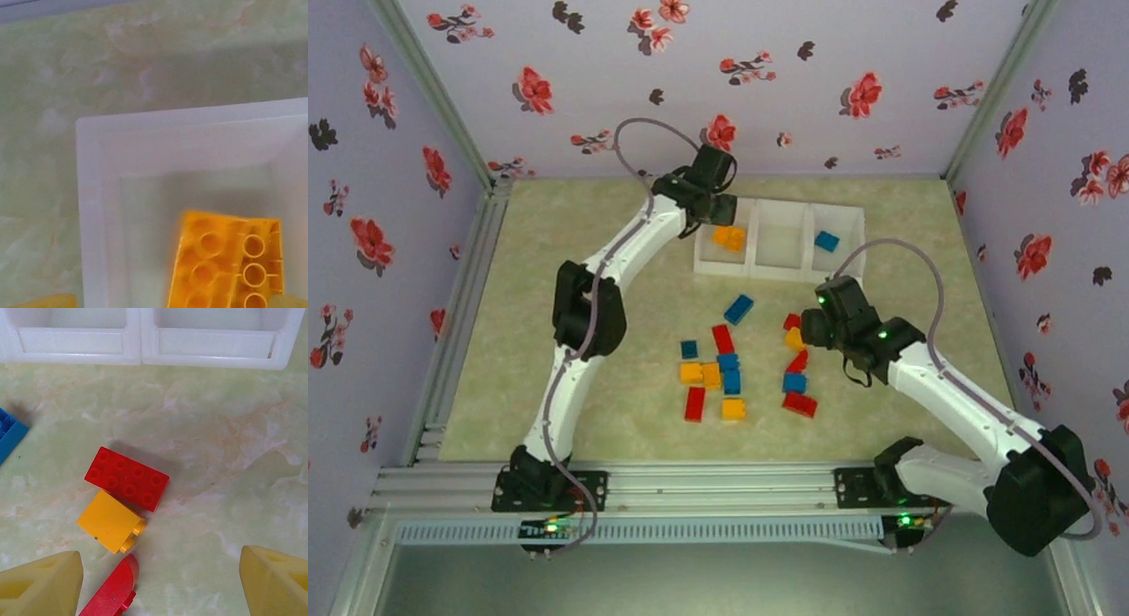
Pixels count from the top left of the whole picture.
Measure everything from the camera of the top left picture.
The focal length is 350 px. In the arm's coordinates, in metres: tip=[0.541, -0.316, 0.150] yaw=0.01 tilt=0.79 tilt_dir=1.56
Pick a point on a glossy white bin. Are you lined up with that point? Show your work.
Glossy white bin: pixel (95, 235)
Going straight down, the gripper lands at: (167, 285)
Offset right in the picture: about -0.032 m
Offset up in the picture: about 0.020 m
Picture right, in the arm's axes = (cos(yaw), sin(yaw)) = (cos(0.01), sin(0.01)) = (1.000, 0.010)
Picture up, in the arm's axes = (-sin(yaw), cos(yaw)) = (-0.010, 1.000)
Move = offset right * picture right + offset up * picture up = -0.032 * (1.000, 0.010) + 0.020 * (-0.010, 1.000) = (-0.032, 0.020) m
Goal = tip + move = (0.541, -0.316) + (-0.032, 0.020) = (0.509, -0.296) m
Distance to move = sqrt((-0.032)^2 + 0.020^2) = 0.038 m
Lined up (within 0.02 m)? 0.038 >= 0.02, so no
